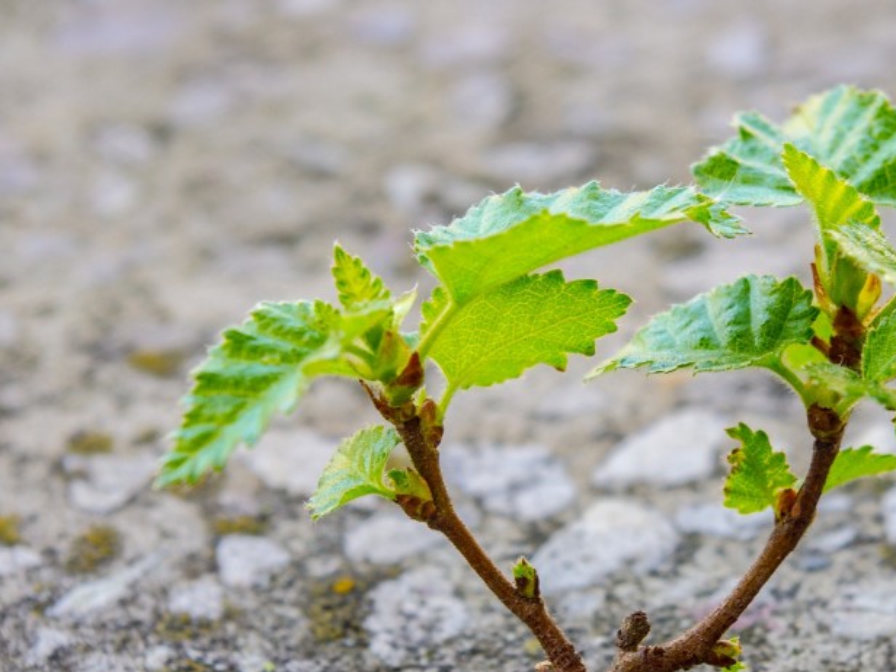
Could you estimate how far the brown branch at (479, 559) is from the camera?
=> 18.7 cm.
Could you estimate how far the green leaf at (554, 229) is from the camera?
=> 16.4 cm.
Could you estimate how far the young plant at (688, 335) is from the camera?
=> 18.5 cm.
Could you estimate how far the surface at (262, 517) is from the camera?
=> 27.6 cm.
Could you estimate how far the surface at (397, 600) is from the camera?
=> 25.4 cm.
